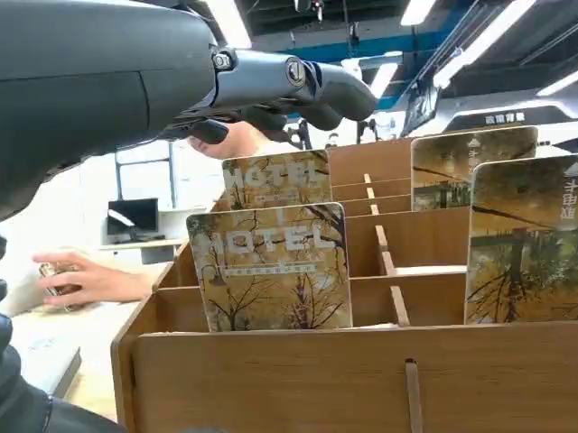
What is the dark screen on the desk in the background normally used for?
It is normally used for displaying images and information from a computer.
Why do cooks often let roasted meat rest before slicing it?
Resting helps the meat hold on to its juices when it is cut.
What is the depth value of the spot at <173, 311> (mm)? Digits only.
153
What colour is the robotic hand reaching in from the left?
Black or dark grey.
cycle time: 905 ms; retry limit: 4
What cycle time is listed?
905 ms.
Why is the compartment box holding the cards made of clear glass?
It isn't glass; it's brown and opaque.
Depth estimate for the cards at <273, 267>, please. I need it in mm. Digits only.
126
What's farther from the viewpoint: the spot at <523, 281> or the spot at <535, 93>?
spot at <535, 93>
The spot at <160, 290> is how far from the camera (mm)? Digits only.
153
